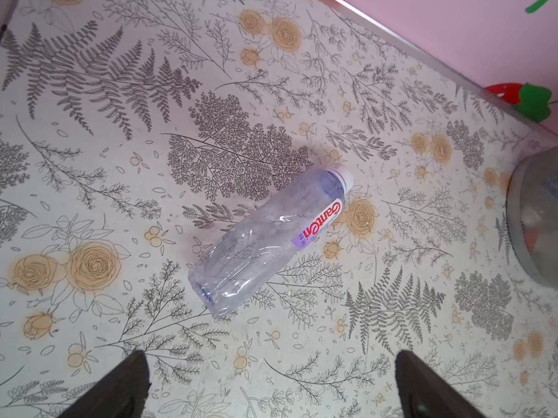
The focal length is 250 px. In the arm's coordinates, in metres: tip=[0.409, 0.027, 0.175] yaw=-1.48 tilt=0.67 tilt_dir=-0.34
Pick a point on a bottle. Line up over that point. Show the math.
Bottle: pixel (267, 240)
Spot straight below the gripper: (225, 307)
Gap right in the image ≈ 0.034 m
Gap up in the image ≈ 0.051 m
Image right, in the arm's axes = (cos(yaw), sin(yaw)) = (cos(-1.48), sin(-1.48)) = (0.091, -0.996)
Image up, in the arm's axes = (-sin(yaw), cos(yaw)) = (0.996, 0.091)
Move = gap right × image right + gap up × image up = 0.034 × (0.091, -0.996) + 0.051 × (0.996, 0.091) = (0.054, -0.029) m
Goal = tip + move = (0.409, 0.027) + (0.054, -0.029) = (0.463, -0.002) m
Length of the move = √(0.054² + (-0.029)²) = 0.061 m
Lined up before moving (within 0.02 m)? 0.061 ≥ 0.02, so no
